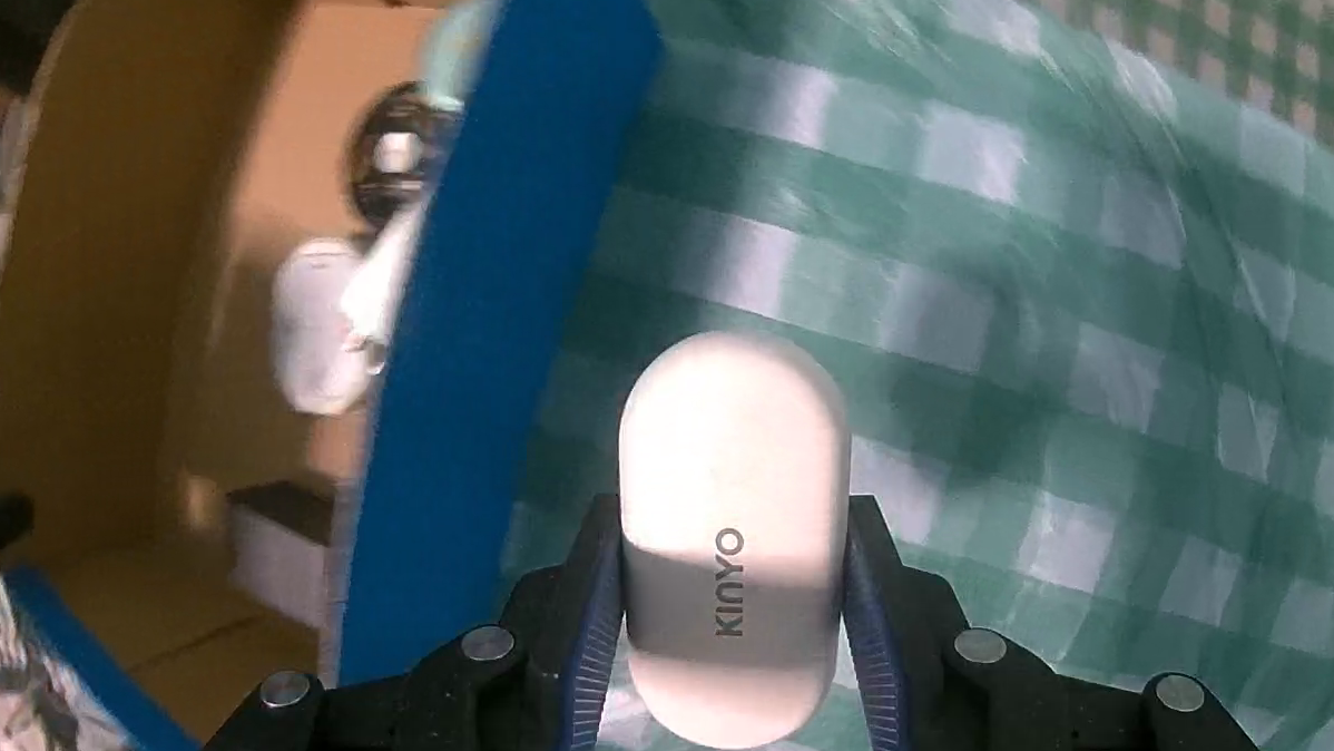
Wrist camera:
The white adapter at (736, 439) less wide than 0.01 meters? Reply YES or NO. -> NO
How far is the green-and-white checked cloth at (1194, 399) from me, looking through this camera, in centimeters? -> 20.2 centimeters
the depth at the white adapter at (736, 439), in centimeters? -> 9.8 centimeters
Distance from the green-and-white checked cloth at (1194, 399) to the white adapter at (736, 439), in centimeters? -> 19.3 centimeters
